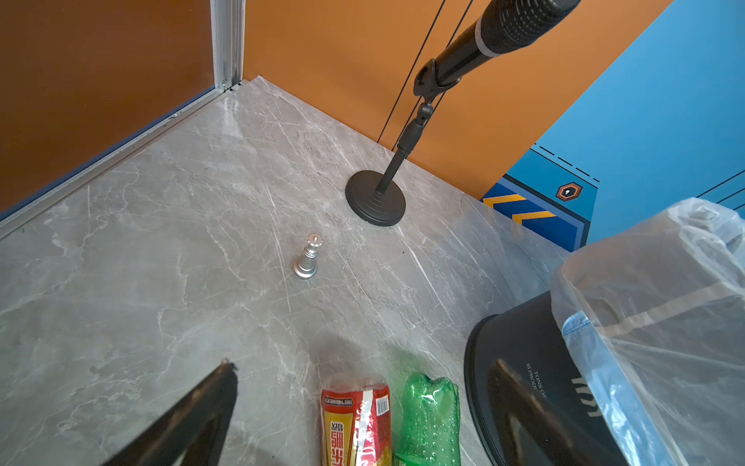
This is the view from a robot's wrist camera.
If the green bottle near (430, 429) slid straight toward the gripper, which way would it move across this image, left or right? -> Left
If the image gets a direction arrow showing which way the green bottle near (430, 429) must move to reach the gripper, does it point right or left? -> Left
